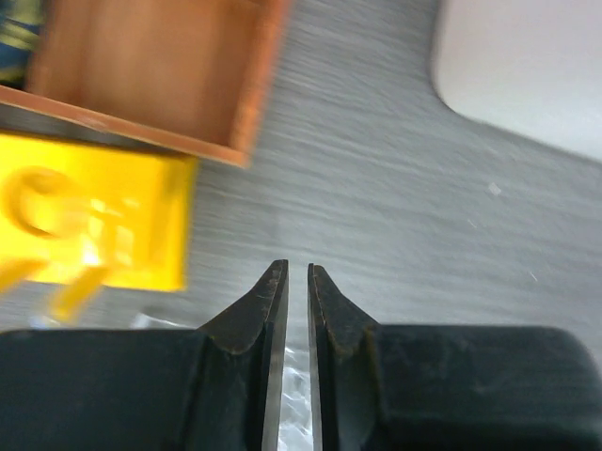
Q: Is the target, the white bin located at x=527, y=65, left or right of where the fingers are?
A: right
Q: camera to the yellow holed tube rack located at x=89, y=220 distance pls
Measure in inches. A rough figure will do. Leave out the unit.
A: 7
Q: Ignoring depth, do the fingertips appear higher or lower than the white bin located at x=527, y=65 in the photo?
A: lower
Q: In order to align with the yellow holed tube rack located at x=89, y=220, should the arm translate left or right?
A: left
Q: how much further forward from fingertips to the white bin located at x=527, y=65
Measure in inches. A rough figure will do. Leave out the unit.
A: 6
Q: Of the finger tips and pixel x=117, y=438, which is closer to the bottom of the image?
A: pixel x=117, y=438
